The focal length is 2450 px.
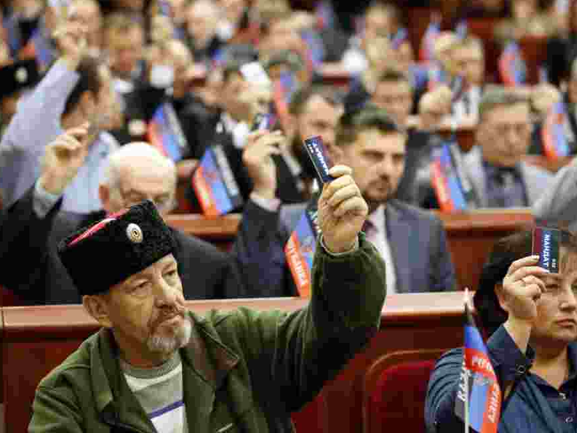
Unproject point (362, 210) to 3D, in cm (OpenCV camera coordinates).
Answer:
(15, -1, 501)

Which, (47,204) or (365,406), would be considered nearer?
(365,406)

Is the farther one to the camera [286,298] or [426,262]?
[426,262]

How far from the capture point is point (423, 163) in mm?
12004

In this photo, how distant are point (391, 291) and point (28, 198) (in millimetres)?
1374

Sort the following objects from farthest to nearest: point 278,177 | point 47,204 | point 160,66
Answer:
point 160,66 → point 278,177 → point 47,204

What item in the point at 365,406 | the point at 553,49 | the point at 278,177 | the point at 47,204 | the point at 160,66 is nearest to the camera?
the point at 365,406

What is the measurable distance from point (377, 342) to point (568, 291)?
2.67 ft

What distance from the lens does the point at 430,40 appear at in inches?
829

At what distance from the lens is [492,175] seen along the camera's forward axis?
11.9m

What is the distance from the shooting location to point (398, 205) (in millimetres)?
9021

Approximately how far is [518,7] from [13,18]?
4.80m

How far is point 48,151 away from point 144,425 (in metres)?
2.84

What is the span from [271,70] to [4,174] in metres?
5.43

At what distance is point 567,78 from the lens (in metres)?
19.9

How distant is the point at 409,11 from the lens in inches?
978

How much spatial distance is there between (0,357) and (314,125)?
515 centimetres

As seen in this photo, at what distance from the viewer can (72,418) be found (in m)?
5.20

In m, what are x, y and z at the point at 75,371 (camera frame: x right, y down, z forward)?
(-0.47, 0.34, 5.35)

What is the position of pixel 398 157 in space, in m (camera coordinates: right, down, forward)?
(0.41, -0.22, 9.16)

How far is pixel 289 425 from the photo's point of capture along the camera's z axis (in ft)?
18.6

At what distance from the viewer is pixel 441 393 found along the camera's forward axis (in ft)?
19.2
